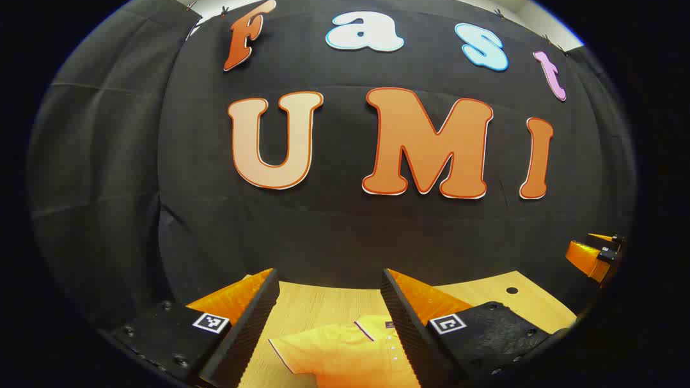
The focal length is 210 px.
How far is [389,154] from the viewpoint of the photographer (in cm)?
51.3

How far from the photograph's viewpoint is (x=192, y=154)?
0.55 meters

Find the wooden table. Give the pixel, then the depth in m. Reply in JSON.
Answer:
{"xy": [330, 302], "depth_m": 0.577}

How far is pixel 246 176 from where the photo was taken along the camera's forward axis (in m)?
0.60

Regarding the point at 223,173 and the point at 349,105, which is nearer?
the point at 349,105

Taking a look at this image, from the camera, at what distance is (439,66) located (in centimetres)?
41.9

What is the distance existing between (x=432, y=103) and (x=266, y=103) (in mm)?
483

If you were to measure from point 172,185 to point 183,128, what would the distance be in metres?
0.23

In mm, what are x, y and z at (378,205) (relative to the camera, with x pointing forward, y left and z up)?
(560, -94, -37)

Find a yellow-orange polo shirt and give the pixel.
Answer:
(349, 366)

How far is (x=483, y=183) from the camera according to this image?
477 mm

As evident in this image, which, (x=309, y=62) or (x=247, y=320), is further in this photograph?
(x=309, y=62)

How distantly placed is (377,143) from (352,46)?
356 mm

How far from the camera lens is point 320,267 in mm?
634

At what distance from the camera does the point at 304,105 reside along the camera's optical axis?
0.52 m

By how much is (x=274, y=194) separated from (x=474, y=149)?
1.955 ft

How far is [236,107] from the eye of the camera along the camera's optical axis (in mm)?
551

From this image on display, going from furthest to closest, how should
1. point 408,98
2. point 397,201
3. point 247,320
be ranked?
point 397,201, point 408,98, point 247,320

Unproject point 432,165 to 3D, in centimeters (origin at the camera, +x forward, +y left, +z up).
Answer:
(49.7, -23.0, 8.3)
